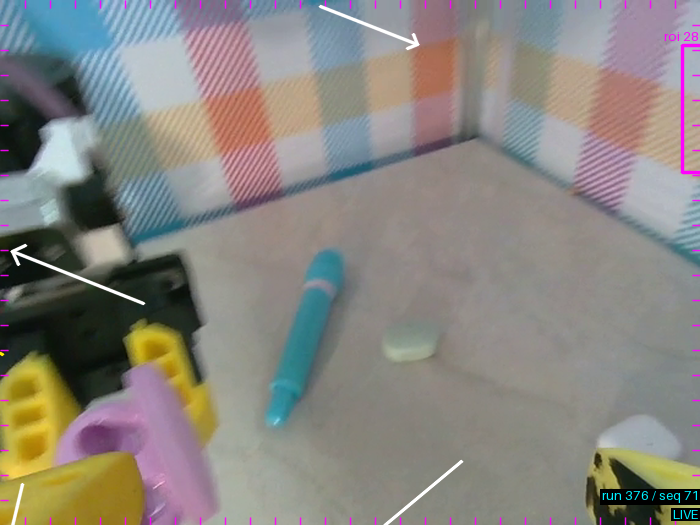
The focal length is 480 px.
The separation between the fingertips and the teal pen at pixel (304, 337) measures 413 mm.
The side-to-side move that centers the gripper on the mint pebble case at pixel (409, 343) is 50 mm right.
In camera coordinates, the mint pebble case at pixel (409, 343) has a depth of 488 mm.
